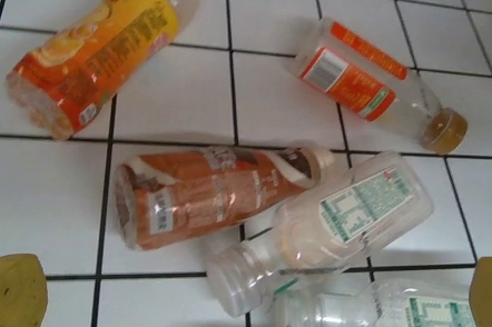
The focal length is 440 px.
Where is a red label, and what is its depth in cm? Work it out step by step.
Position in the image: (371, 52)
Edges: (332, 26), (406, 76)
Apparent size = √((406 − 332)² + (76 − 26)²) = 89 px
Actual size ≈ 7.5 cm
Depth = focal length × actual size / apparent size = 440 × 7.5 / 89 = 37.1 cm
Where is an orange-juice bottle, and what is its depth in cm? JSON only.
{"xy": [67, 78], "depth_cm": 28.9}
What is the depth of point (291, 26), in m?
0.45
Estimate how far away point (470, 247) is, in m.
0.37
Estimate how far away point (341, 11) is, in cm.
47.6
